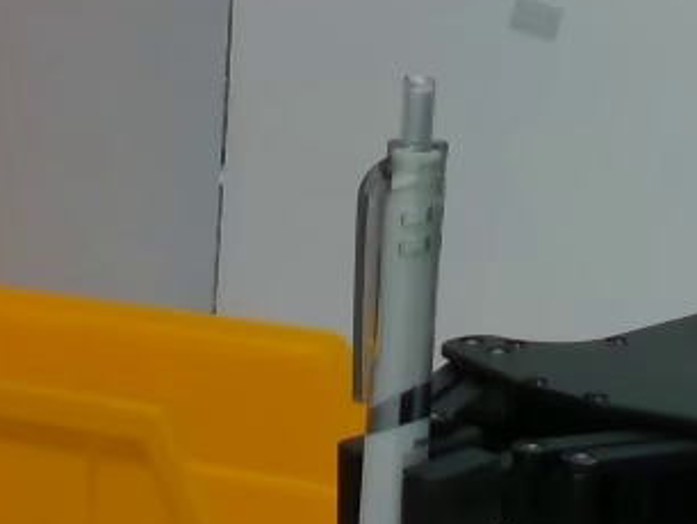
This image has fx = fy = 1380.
Prompt: what is distance of the surface at (126, 1) to the camera
Roughly is fine.
Response: about 76 cm

Prompt: Checking: how far is the surface at (317, 228) from my camera right now? Roughly is fine.
Response: about 88 cm

Prompt: Is the surface at (137, 363) set back farther from the camera than the surface at (602, 23)? True or false?
Response: false

